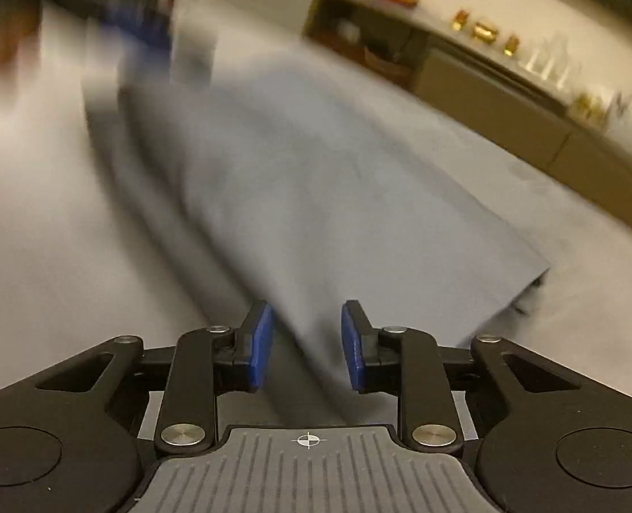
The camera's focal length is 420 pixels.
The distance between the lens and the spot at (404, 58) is 158.3 cm.
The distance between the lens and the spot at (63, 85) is 29.6 cm.
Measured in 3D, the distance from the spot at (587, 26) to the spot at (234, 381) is 181.2 cm.
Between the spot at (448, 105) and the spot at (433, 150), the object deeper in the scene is the spot at (448, 105).
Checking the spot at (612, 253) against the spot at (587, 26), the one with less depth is the spot at (612, 253).
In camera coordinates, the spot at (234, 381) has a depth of 8.7 cm.
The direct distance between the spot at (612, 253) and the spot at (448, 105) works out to 106.7 cm.
